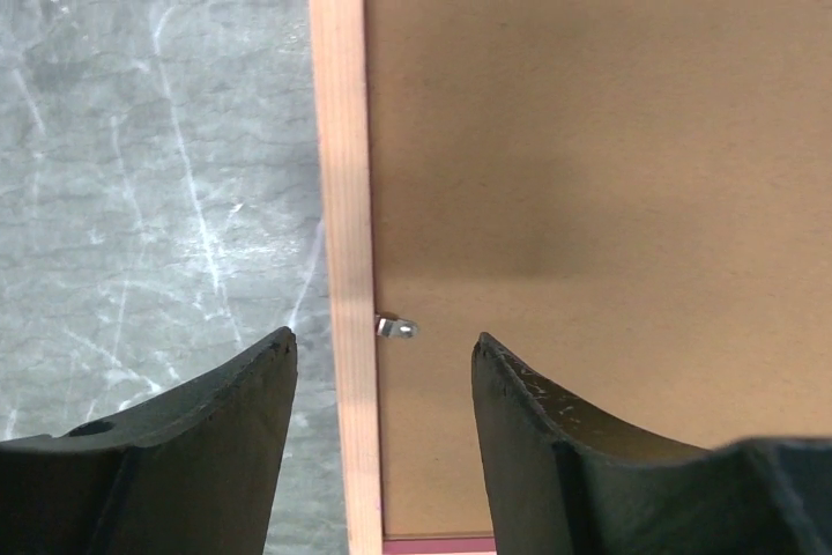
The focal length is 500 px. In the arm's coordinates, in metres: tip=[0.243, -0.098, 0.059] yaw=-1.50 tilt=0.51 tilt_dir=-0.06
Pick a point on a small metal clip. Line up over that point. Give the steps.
Small metal clip: at (396, 328)
Going straight down, the gripper lands at: (380, 276)
Gap right in the image: about 0.006 m
Gap up in the image: about -0.025 m
Image right, in the arm's axes = (cos(yaw), sin(yaw)) = (cos(-1.50), sin(-1.50)) = (0.071, -0.997)
Image up, in the arm's axes = (-sin(yaw), cos(yaw)) = (0.997, 0.071)
Move = gap right * image right + gap up * image up = 0.006 * (0.071, -0.997) + (-0.025) * (0.997, 0.071) = (-0.024, -0.008) m
Goal = tip + move = (0.243, -0.098) + (-0.024, -0.008) = (0.219, -0.106) m
Distance to move = sqrt((-0.024)^2 + (-0.008)^2) = 0.025 m
Lined up before the move (within 0.02 m)? 0.025 >= 0.02, so no
